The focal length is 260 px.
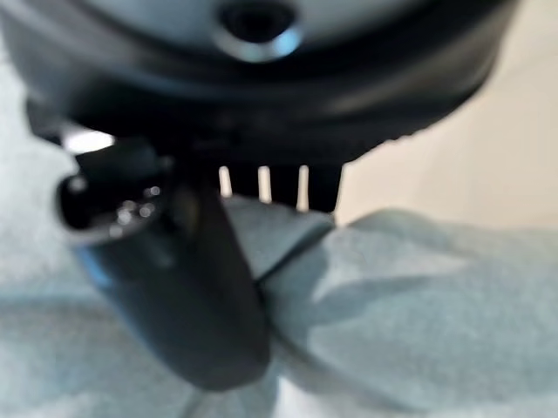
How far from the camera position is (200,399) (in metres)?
0.11

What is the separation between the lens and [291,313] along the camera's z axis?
0.323 ft

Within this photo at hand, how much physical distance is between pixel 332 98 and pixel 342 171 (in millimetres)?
47

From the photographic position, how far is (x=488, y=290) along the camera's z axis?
9.1 cm

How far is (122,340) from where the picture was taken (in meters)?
0.10

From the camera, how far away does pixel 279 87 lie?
5.0cm

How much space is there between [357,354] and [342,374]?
1.1 cm

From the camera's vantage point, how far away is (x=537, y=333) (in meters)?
0.09

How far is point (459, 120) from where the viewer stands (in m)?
0.38

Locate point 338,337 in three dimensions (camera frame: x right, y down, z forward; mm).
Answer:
(22, 45, 98)

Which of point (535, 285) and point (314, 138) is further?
point (535, 285)

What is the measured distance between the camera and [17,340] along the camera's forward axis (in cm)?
9.9

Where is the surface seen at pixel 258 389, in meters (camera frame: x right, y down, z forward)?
(-0.008, 0.072, 0.111)

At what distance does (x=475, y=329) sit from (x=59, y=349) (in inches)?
5.99

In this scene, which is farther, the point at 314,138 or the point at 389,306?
the point at 389,306

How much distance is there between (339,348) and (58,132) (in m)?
0.11

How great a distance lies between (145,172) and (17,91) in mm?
124

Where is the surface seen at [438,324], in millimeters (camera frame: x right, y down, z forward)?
(56, 37, 92)

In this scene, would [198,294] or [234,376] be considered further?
[234,376]

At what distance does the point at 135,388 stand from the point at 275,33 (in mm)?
127

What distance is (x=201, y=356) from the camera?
86mm
